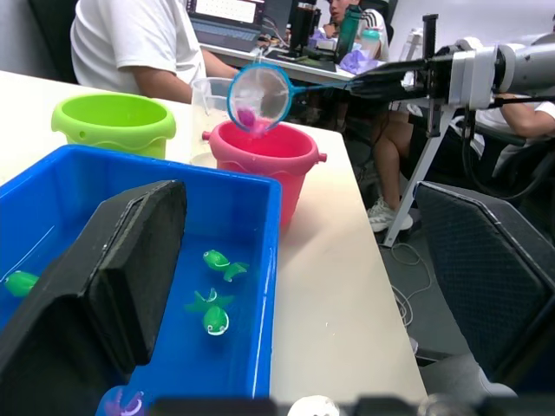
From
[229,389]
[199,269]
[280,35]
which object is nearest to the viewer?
[229,389]

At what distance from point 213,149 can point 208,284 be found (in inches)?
5.27

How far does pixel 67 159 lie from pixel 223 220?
138 mm

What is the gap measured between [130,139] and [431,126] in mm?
312

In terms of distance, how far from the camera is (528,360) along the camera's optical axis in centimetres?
6.0

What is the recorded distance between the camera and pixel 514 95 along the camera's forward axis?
366mm

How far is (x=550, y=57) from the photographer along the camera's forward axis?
311 mm

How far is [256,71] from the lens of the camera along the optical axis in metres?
0.349

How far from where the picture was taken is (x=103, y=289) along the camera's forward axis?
5.7 cm

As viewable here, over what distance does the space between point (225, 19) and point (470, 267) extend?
1.528 m

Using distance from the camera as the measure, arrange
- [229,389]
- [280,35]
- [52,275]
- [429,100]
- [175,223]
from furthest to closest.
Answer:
[280,35]
[429,100]
[229,389]
[175,223]
[52,275]

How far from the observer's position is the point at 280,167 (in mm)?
314

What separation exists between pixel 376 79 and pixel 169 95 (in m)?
0.607

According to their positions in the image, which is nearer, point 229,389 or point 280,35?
point 229,389

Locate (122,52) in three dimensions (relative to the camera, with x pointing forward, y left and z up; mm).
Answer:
(782, 360, 363)

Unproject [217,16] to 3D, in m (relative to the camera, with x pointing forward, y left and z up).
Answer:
(1.359, 0.242, 0.776)

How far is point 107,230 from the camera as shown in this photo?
6.3cm

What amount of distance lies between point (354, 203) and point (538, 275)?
0.382m

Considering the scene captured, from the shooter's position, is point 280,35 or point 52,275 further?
point 280,35

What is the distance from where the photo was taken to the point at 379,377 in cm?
24.0

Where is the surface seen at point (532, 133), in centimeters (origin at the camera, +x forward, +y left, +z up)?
(117.1, -89.8, 26.3)

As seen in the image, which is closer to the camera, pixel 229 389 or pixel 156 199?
pixel 156 199

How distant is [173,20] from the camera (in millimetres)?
886
